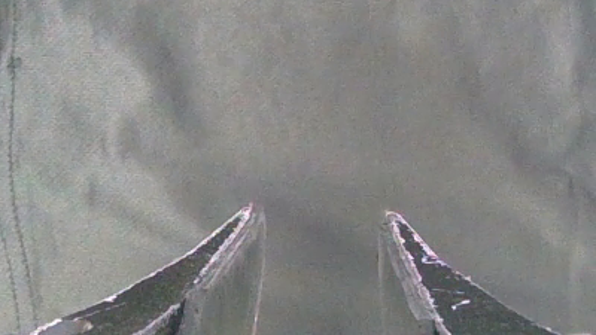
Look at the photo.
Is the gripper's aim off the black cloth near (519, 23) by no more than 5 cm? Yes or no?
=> no
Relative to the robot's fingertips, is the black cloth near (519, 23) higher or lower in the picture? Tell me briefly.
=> In the picture, the black cloth near (519, 23) appears higher than the robot's fingertips.
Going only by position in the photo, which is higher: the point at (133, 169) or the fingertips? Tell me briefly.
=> The point at (133, 169) is higher in the photo.
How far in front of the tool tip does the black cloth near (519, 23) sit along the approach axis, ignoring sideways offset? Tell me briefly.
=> Approx. 14.7 cm.
